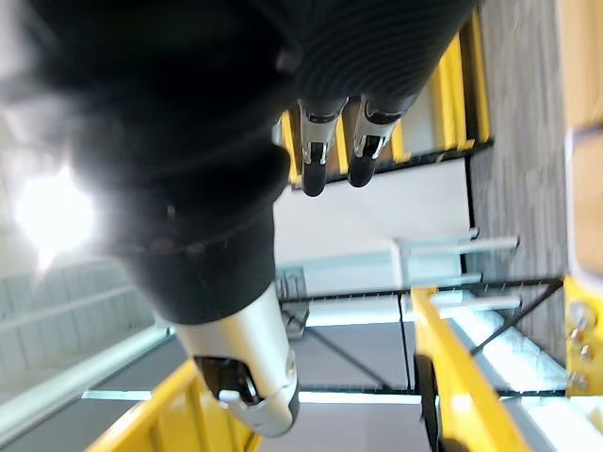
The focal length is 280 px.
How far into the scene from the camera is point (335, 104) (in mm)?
112

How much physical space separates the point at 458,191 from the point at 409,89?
232.8 centimetres

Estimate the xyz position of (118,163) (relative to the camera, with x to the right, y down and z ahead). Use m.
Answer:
(-0.031, -0.013, 0.050)

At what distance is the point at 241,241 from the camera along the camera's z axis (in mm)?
74

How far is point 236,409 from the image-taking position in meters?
0.118

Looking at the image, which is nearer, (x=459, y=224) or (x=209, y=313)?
(x=209, y=313)

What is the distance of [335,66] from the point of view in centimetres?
6.3

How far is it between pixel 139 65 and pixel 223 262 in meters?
0.048

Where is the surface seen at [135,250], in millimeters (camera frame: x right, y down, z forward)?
(-38, 3, 67)

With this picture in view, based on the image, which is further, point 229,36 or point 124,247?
point 124,247

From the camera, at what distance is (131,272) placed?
0.082 m

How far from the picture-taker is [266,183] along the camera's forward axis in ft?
0.207

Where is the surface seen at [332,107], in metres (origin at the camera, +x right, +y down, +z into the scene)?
(0.014, -0.050, 0.110)

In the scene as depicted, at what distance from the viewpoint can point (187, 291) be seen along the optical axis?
8.0cm

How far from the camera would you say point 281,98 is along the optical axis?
52 millimetres

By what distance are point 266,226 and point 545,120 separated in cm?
164.2

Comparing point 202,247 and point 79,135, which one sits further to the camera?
point 202,247

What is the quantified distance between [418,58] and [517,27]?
1845 mm

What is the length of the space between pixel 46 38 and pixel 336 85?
5.4 centimetres

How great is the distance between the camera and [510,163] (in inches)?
61.59

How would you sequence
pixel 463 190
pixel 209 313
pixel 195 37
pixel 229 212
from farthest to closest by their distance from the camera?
1. pixel 463 190
2. pixel 209 313
3. pixel 229 212
4. pixel 195 37

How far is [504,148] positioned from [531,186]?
1.079ft

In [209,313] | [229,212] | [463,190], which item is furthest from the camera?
[463,190]
